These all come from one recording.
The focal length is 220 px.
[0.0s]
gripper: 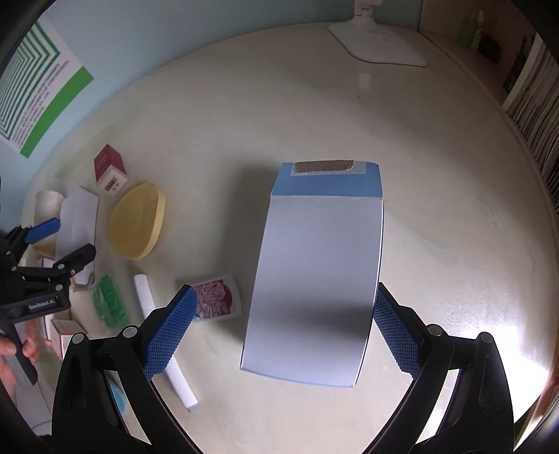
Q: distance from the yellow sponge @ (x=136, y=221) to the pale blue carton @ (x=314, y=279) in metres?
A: Somewhere around 0.166 m.
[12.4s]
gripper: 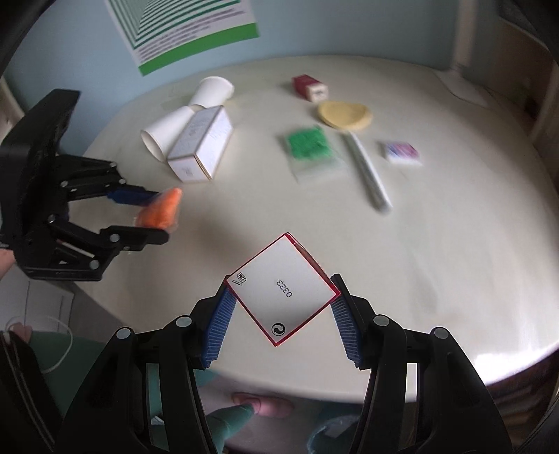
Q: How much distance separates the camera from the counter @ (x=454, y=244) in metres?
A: Looks like 0.171 m.
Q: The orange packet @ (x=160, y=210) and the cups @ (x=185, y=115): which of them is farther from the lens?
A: The cups is deeper.
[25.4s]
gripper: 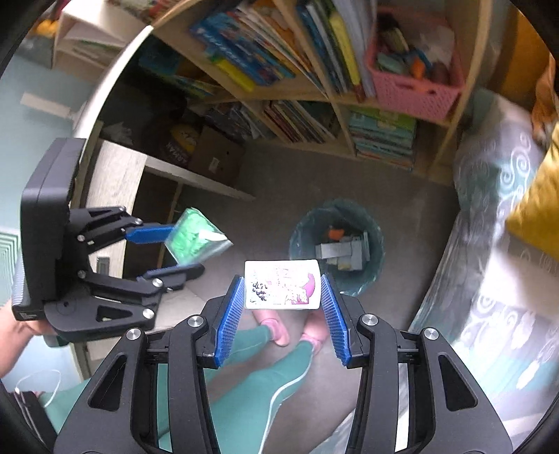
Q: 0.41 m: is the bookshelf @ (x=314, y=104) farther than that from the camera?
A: Yes
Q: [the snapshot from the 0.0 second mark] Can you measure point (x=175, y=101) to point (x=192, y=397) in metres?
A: That's roughly 0.331 m.
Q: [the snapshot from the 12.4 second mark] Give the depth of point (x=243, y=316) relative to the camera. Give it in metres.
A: The depth is 0.185 m.
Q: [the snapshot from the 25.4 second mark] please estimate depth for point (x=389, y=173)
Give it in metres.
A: It's about 0.721 m away.
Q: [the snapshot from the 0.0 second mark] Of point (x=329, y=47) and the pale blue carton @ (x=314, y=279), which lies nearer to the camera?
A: It looks like the pale blue carton @ (x=314, y=279) is nearer.
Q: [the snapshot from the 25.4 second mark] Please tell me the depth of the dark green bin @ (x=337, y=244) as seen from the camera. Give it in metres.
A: Roughly 0.694 m from the viewpoint.
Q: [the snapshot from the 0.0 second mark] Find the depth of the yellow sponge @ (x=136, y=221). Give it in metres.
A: It's 0.164 m away.
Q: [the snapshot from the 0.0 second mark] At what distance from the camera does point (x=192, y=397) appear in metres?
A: That's 0.120 m.
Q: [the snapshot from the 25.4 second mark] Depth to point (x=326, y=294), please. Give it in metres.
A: Approximately 0.106 m.
